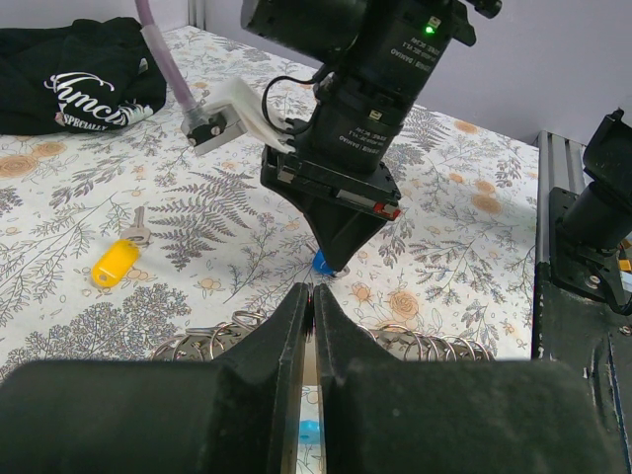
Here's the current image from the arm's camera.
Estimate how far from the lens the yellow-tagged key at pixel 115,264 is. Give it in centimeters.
30.6 centimeters

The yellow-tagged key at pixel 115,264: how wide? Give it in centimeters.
2.2 centimeters

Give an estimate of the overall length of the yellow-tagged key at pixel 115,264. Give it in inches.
1.8 inches

